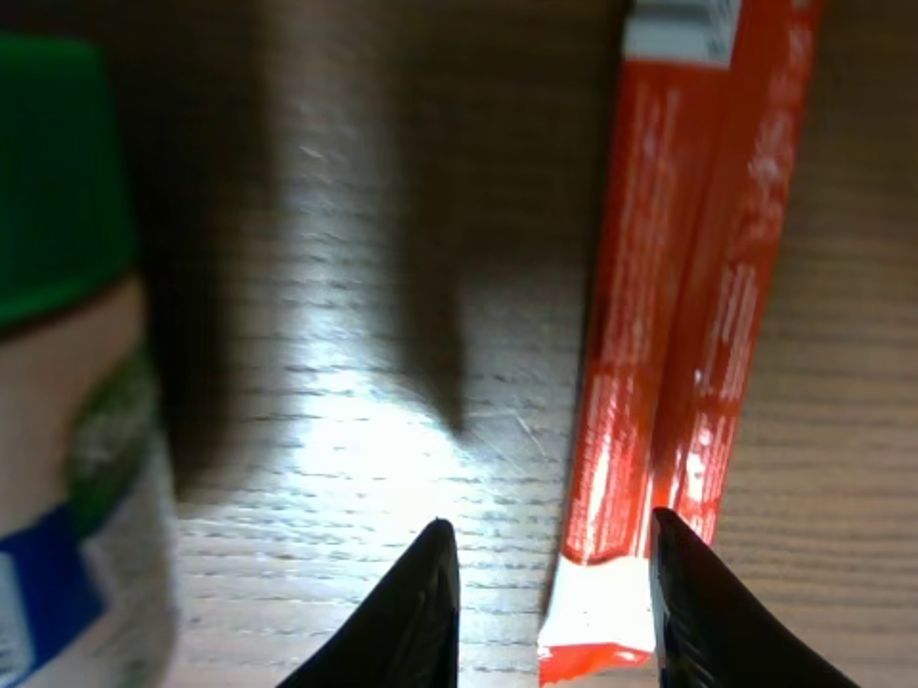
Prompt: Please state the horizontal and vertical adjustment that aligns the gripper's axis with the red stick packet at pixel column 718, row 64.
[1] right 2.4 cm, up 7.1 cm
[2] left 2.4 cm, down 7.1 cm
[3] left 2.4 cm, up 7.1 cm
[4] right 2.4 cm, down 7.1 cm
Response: [1]

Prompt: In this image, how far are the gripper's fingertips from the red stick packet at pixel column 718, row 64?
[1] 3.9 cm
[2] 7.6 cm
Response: [2]

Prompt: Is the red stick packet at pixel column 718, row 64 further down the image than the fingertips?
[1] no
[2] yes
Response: [1]

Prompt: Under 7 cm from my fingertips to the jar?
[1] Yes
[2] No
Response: [1]

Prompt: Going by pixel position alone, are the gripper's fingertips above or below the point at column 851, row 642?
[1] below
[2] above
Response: [2]

